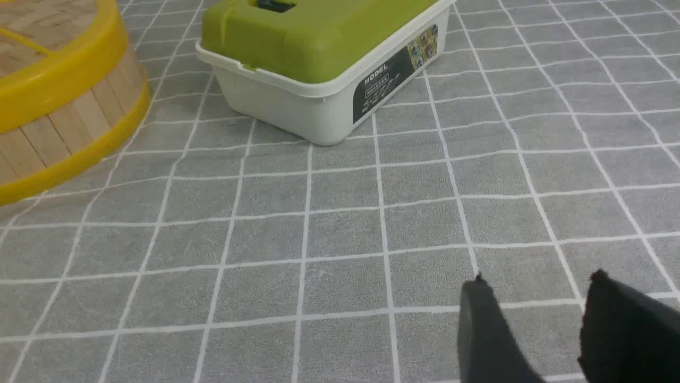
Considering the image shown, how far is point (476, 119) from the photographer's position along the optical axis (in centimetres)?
38.5

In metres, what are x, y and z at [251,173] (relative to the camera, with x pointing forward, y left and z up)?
(0.366, 0.075, 0.020)

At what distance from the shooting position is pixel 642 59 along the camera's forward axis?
424 mm

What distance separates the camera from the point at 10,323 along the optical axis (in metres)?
0.29

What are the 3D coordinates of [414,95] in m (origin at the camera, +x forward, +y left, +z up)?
(0.422, -0.056, 0.092)

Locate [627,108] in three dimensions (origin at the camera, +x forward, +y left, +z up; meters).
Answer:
(0.370, -0.212, 0.070)

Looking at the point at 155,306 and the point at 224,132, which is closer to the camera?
the point at 155,306

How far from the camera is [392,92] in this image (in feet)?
1.34

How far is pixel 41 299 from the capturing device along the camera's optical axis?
30.0 cm

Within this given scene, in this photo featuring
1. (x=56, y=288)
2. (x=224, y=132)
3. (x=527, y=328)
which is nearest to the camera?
(x=527, y=328)

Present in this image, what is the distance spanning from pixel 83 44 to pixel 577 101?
0.39m

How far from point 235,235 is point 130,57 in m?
0.23

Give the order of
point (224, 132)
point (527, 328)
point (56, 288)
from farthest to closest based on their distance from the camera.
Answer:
1. point (224, 132)
2. point (56, 288)
3. point (527, 328)

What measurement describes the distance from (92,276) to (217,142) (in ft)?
0.48

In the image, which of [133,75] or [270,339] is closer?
[270,339]

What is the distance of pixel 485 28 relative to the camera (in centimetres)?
49.9

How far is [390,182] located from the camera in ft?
1.11

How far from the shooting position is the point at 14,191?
37.3cm

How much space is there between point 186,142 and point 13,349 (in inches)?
7.85

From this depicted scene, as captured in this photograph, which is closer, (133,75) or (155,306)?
(155,306)

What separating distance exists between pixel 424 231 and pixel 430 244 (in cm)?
1.2

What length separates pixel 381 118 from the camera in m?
0.40

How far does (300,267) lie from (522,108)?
0.742 feet
